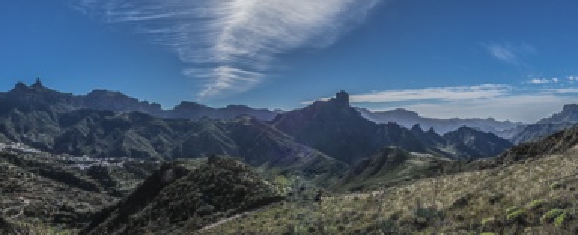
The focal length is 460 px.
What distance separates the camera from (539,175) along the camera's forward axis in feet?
89.0

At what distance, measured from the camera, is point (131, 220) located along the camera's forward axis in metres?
59.3

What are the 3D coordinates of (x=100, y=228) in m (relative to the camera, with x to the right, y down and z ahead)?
(-27.92, 16.38, 64.80)

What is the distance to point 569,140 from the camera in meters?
56.8

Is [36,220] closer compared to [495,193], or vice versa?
[36,220]

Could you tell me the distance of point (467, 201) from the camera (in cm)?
2542

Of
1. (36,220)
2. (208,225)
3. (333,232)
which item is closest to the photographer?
(36,220)

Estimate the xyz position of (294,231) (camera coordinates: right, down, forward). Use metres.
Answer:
(0.23, 7.34, 29.83)

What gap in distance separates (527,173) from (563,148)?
22.7 meters

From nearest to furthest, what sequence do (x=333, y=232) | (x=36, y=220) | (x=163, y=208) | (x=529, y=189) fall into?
(x=36, y=220), (x=529, y=189), (x=333, y=232), (x=163, y=208)

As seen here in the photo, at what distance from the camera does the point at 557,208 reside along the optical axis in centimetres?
1631

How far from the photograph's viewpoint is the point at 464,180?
36.8 metres

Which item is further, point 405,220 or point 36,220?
point 405,220

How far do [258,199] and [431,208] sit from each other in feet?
97.2

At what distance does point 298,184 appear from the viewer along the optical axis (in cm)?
6570

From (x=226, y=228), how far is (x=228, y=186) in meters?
20.1

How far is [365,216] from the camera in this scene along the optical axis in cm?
3045

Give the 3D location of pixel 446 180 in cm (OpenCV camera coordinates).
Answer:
(1311, 529, 4062)

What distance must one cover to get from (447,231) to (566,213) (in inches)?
196

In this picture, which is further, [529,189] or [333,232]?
[333,232]

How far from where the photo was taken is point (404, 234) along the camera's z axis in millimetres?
20900

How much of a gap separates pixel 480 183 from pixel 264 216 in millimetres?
18720

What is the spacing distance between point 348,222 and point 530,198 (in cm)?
1182
